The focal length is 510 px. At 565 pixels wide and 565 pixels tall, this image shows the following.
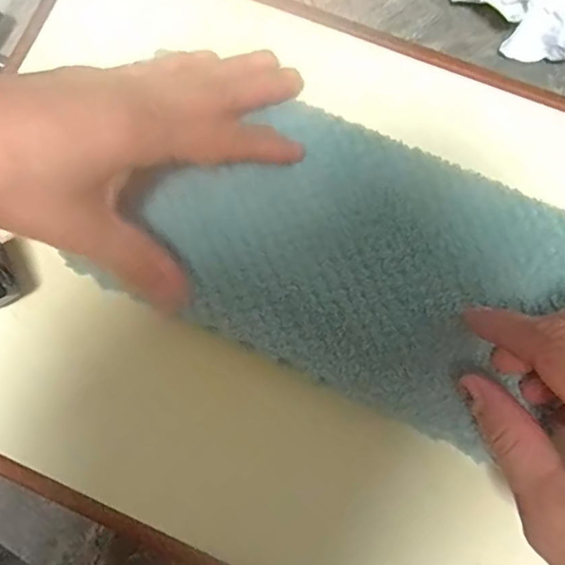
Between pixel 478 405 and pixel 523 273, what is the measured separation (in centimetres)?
6.9

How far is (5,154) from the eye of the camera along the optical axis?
0.173m

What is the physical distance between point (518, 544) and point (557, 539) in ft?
0.184

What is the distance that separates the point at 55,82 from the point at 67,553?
201 millimetres

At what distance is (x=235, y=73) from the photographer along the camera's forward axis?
23.1 cm

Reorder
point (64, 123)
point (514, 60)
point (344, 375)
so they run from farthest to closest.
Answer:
1. point (514, 60)
2. point (344, 375)
3. point (64, 123)

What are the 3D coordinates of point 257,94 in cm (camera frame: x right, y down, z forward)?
(-1.2, -8.5, 23.3)

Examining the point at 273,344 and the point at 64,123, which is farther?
the point at 273,344

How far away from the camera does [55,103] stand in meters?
0.180

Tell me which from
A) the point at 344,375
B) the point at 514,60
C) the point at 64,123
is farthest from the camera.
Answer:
the point at 514,60

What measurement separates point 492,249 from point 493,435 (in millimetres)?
84

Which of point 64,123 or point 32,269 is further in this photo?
point 32,269

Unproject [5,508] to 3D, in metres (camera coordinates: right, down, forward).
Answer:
(-0.128, 0.104, 0.226)

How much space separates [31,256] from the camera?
0.765 feet

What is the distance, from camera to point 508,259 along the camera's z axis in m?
0.235

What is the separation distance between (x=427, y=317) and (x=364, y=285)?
30 millimetres

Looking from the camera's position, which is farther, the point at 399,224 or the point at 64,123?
the point at 399,224

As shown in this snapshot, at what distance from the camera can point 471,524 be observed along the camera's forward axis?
217mm

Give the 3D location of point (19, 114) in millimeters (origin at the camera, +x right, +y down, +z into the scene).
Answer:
(-93, -60, 175)

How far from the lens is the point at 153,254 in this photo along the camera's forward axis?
0.207 meters

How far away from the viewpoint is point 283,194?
237 millimetres

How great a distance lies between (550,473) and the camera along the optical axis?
17.7 cm
